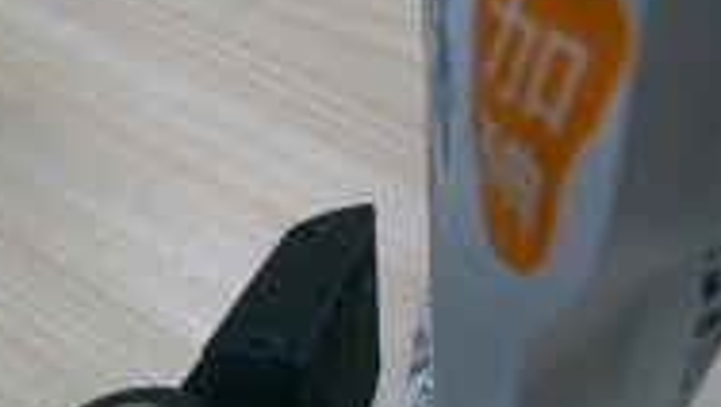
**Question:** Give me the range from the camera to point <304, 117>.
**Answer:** 21.5 centimeters

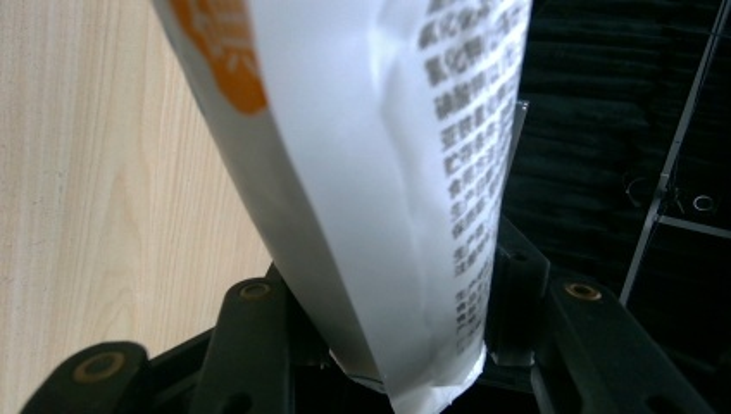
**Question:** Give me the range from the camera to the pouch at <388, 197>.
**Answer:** 5.1 centimeters

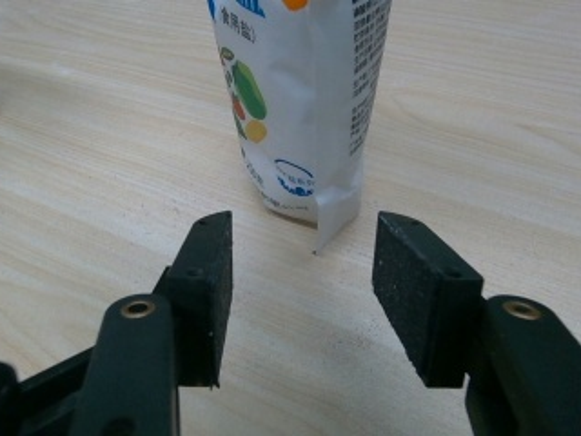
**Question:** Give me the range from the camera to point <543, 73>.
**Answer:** 25.1 centimeters

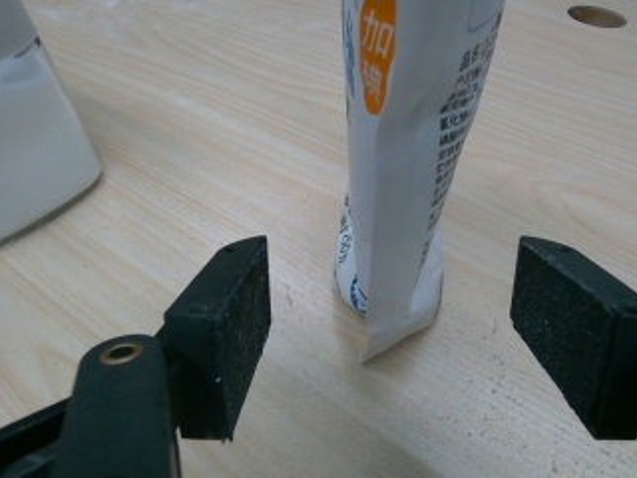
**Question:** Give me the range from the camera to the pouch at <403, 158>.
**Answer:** 7.8 centimeters

